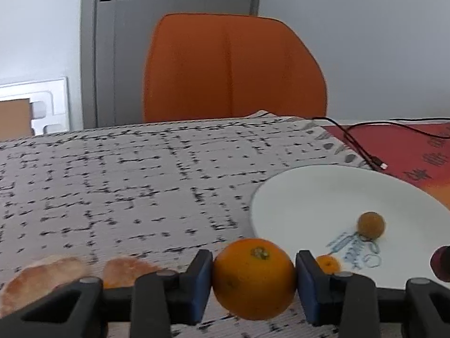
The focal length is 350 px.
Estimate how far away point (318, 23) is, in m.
1.30
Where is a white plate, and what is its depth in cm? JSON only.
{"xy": [293, 190], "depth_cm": 33.9}
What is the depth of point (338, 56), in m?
1.23
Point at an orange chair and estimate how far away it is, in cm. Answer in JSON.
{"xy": [234, 72], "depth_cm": 82.6}
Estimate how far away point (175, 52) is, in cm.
69.8
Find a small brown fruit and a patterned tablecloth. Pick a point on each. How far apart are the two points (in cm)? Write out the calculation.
Small brown fruit: pixel (371, 224), depth ≈ 31.3 cm
Patterned tablecloth: pixel (71, 190), depth ≈ 33.0 cm
Difference across the image ≈ 30.1 cm
Depth difference = 33.0 − 31.3 = 1.7 cm
Straight-line distance = √(difference across the image² + depth difference²) = √(30.1² + 1.7²) = 30.1 cm
